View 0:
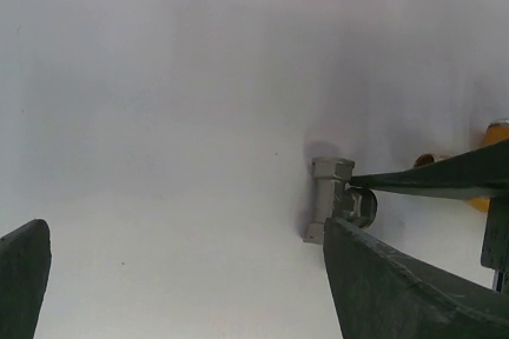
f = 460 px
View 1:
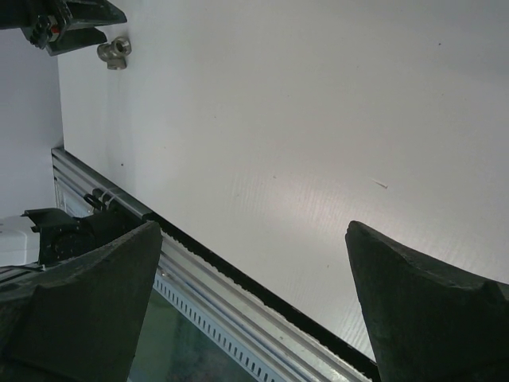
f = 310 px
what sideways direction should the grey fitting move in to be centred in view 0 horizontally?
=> Left
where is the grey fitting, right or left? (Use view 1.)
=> Left
